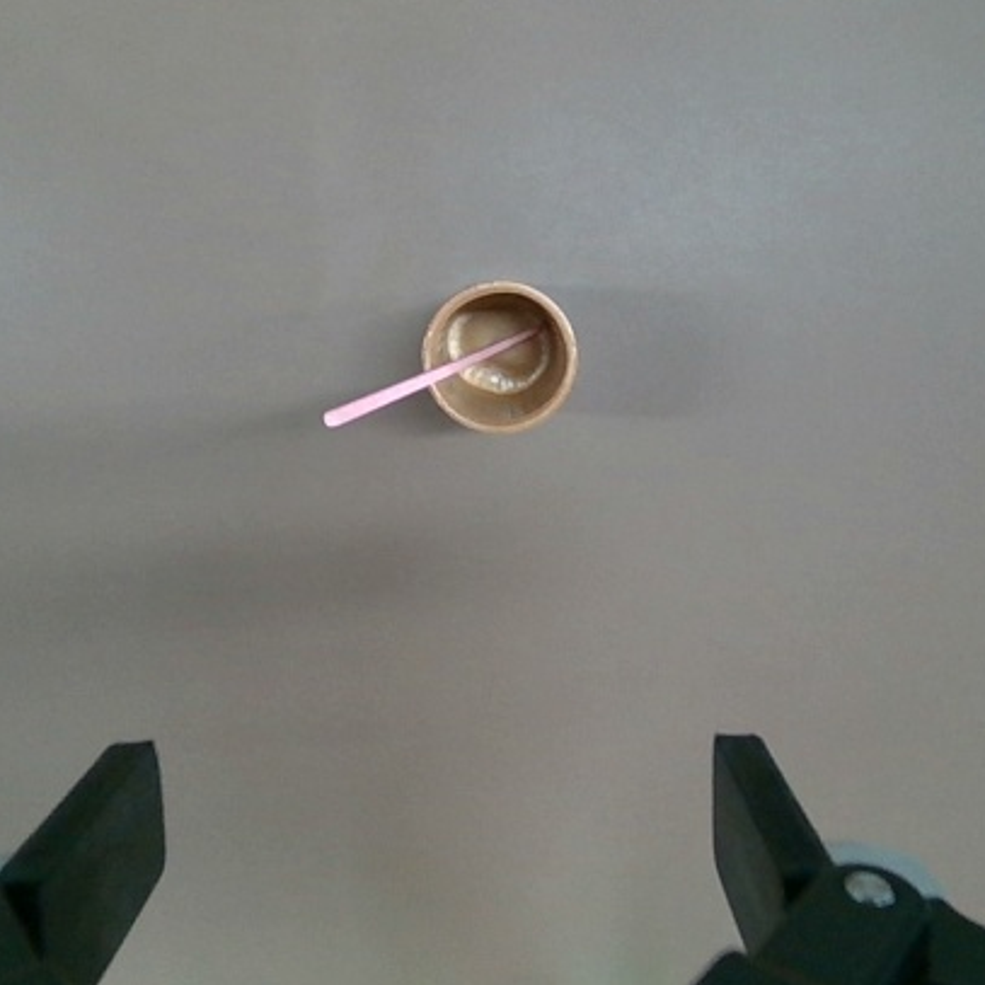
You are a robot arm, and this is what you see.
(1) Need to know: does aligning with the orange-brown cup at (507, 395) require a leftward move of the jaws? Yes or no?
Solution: no
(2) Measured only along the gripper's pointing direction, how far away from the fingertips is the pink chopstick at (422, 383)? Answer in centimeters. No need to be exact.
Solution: 33 cm
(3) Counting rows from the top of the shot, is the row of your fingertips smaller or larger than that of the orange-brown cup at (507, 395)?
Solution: larger
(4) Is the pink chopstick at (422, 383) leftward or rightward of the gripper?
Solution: left
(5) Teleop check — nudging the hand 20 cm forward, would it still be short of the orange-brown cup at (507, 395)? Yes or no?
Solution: yes
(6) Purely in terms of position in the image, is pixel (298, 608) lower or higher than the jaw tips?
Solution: higher
